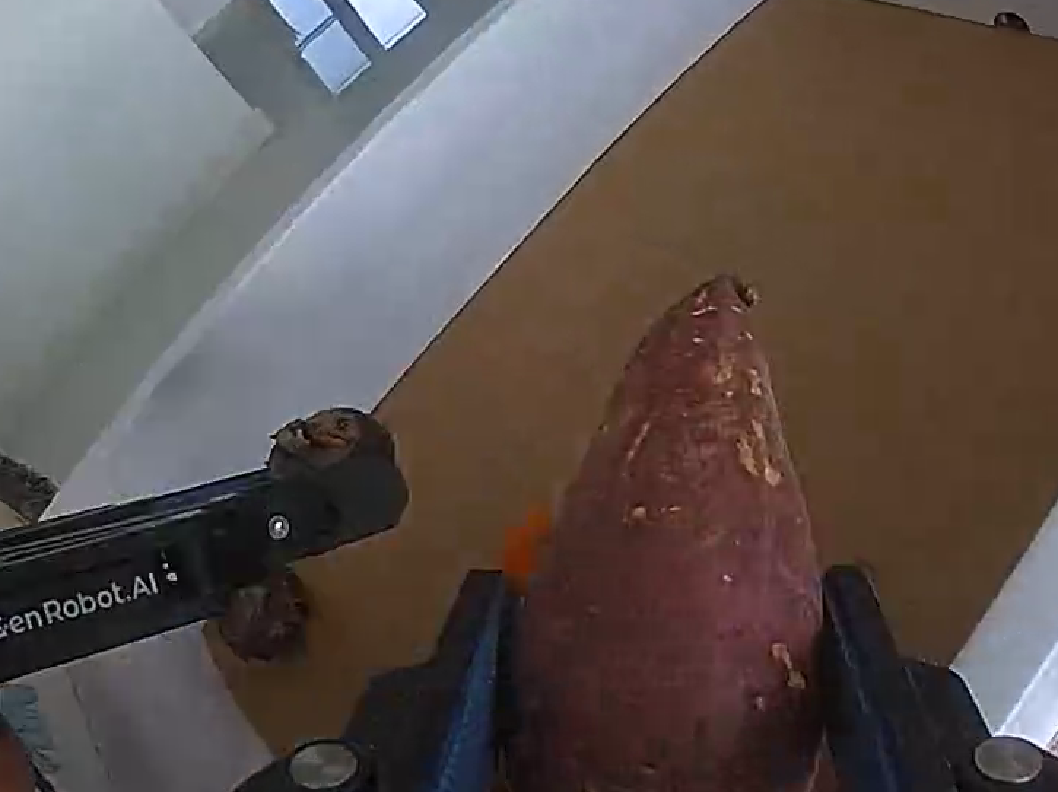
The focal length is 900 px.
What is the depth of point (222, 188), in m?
1.873
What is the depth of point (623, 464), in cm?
11.1
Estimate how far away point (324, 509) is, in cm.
18.4
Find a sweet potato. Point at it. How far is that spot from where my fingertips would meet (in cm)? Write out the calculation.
Where the fingertips would meet: at (666, 611), depth ≈ 12.9 cm
Sweet potato: at (664, 738), depth ≈ 9.4 cm
Ahead = object depth - fingertip depth = 9.4 - 12.9 = -3.5 cm
Right of the fingertips ≈ 0.0 cm
Down from the fingertips ≈ 0.5 cm
Straight-line distance = √(ahead² + right² + down²) = √((-3.5)² + 0.0² + 0.5²) = 3.5 cm
